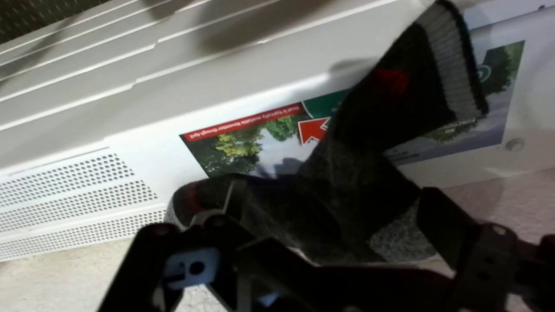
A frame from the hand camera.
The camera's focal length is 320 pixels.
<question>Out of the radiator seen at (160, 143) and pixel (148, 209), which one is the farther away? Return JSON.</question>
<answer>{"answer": "pixel (148, 209)"}</answer>
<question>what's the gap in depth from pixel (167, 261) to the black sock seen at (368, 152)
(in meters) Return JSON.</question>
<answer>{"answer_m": 0.088}</answer>
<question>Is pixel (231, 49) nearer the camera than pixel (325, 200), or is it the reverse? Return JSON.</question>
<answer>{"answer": "pixel (325, 200)"}</answer>
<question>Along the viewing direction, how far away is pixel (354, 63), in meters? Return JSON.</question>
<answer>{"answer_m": 0.185}</answer>
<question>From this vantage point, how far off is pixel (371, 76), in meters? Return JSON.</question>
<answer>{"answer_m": 0.172}</answer>
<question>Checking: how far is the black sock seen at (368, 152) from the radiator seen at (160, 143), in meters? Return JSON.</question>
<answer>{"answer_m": 0.136}</answer>
